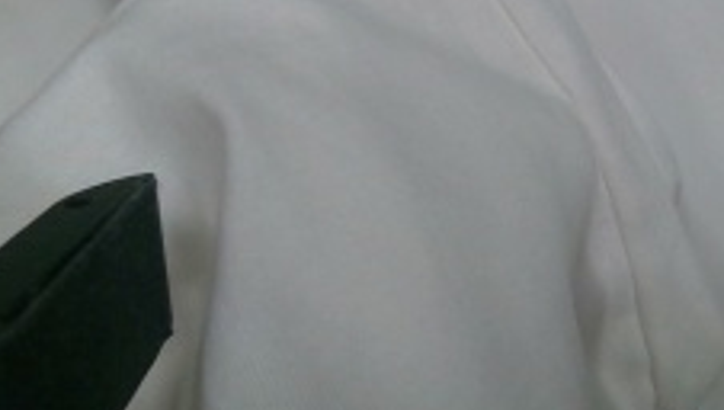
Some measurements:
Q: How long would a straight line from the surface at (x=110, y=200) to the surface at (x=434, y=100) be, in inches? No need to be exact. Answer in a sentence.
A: The surface at (x=110, y=200) and the surface at (x=434, y=100) are 2 in apart.
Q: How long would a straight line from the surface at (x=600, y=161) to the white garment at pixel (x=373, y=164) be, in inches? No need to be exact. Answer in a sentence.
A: The surface at (x=600, y=161) and the white garment at pixel (x=373, y=164) are 2 in apart.
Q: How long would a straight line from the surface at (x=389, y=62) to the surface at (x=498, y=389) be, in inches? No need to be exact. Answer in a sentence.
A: The surface at (x=389, y=62) and the surface at (x=498, y=389) are 2 in apart.
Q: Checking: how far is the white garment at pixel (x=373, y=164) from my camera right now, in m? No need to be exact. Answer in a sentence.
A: The z-distance from the camera to the white garment at pixel (x=373, y=164) is 0.10 m.
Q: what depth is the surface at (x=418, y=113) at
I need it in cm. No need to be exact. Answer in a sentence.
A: The surface at (x=418, y=113) has a depth from the camera of 11 cm.
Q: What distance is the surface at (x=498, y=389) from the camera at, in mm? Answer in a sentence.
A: Relative to the camera, the surface at (x=498, y=389) sits at a depth of 90 mm.
